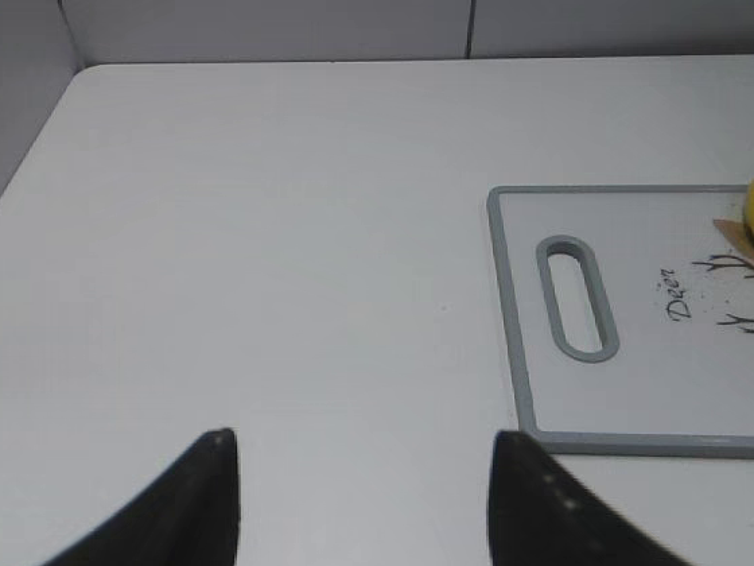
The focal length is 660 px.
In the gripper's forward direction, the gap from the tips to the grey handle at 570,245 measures 360 mm.
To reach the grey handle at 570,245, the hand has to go right.
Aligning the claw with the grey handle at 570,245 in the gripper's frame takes 153 mm right and 56 mm down.
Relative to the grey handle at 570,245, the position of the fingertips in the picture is lower.
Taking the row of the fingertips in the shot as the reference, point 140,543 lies below it.
